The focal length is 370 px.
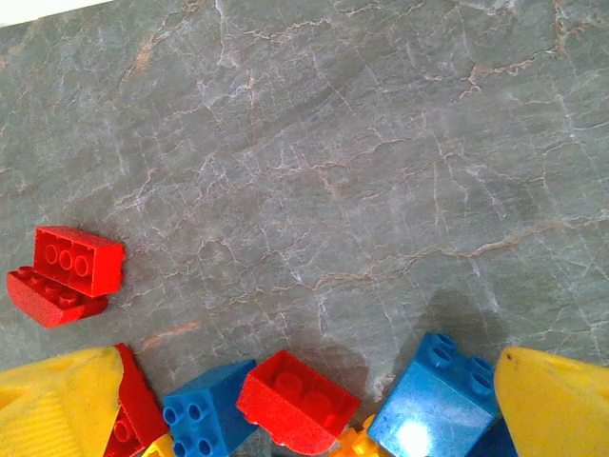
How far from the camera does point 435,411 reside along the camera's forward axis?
0.13 m

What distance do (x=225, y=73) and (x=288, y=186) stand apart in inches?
2.89

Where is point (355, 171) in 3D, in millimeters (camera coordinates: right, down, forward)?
(22, -25, 174)

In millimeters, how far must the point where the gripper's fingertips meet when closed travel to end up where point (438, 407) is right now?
67

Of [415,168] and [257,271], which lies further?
[257,271]

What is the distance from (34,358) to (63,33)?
0.25 m

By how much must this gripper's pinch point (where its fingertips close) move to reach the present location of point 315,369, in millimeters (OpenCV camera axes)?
(3, 38, 95)

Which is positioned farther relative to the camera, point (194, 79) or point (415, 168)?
point (194, 79)

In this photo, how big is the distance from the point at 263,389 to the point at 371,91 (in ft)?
0.47

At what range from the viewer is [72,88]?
0.26m

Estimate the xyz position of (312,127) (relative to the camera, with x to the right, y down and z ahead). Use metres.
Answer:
(0.002, -0.048, 0.182)

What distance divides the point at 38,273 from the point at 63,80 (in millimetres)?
137

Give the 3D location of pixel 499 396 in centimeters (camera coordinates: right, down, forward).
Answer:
(4.8, 4.3, 9.3)

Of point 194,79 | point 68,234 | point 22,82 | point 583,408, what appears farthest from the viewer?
point 22,82

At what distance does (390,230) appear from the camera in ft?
0.55

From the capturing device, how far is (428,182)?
0.16 metres

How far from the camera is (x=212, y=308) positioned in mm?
215

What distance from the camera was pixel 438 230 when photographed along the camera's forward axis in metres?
0.16

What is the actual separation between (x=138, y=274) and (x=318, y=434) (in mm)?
153

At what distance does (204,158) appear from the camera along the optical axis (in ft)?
0.70

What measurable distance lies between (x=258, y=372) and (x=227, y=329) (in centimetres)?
4.7

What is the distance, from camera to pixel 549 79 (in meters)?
0.14

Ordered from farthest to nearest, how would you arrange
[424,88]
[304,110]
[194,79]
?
[194,79]
[304,110]
[424,88]

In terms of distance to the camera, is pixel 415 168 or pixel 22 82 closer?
pixel 415 168

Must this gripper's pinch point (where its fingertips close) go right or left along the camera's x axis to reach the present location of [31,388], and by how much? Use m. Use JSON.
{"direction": "left", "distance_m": 0.052}

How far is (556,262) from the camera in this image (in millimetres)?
141

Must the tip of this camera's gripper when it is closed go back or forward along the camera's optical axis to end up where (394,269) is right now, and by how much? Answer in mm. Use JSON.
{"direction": "forward", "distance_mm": 75}
